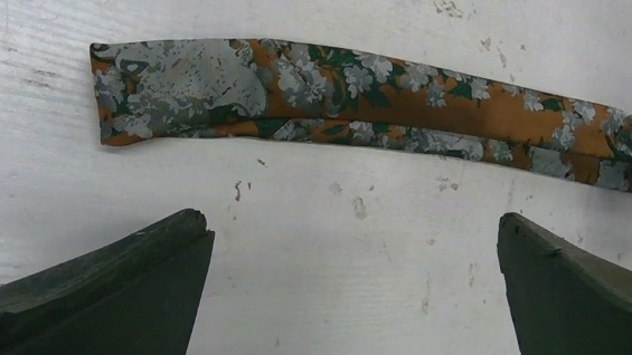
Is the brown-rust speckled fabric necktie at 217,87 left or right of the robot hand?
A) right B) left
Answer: B
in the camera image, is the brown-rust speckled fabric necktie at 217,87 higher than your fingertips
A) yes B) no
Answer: A
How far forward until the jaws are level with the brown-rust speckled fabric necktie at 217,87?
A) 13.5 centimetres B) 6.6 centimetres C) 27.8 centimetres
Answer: B
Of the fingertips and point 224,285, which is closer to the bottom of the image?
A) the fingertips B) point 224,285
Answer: B
